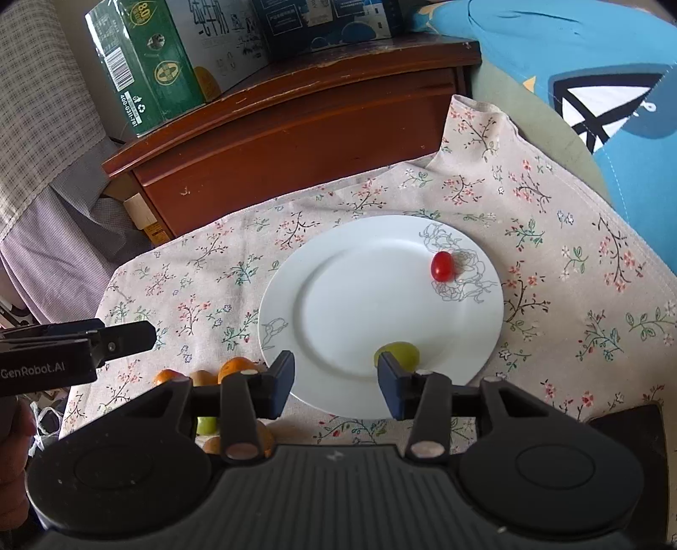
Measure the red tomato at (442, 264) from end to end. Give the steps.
True size ≈ 2.7 cm
Edge pixels: (440, 251), (445, 282)
Apparent size = √((445 − 440)² + (282 − 251)²) = 31 px
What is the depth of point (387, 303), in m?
0.261
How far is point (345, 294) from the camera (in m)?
0.279
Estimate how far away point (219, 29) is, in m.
0.305
